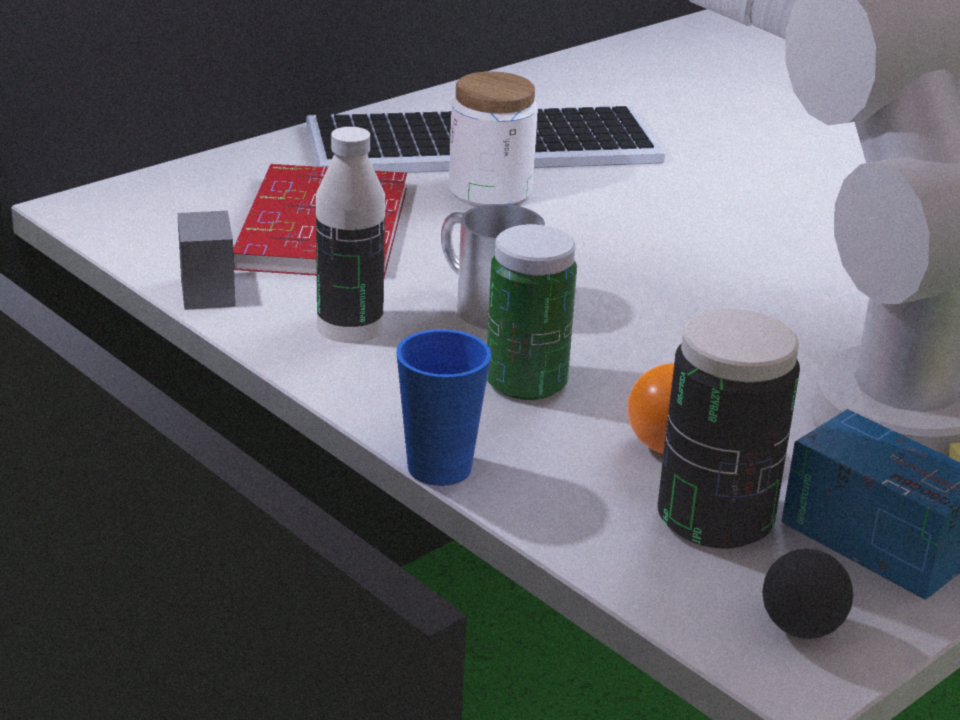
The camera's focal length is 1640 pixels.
Is the camera more than 100 centimetres away from the spot at (581, 149)? Answer: Yes.
Which object, the block near (206, 260) or the spot at (339, 665), has more distance to the camera? Answer: The block near (206, 260) is deeper.
How far is the spot at (531, 315) from where the picture was taken? Round it. Answer: I'd say 124 centimetres.
Farther one, the jar near (728, 427) or the keyboard near (554, 143)? Answer: The keyboard is more distant.
Depth reading at the box near (877, 501)? Round it. Answer: I'd say 109 centimetres.
What's the camera's distance to the spot at (881, 65)? Round it. Answer: It's about 114 centimetres away.
Which one is more distant from the lens: the spot at (736, 435) or the spot at (392, 356)? Answer: The farther one is the spot at (392, 356).
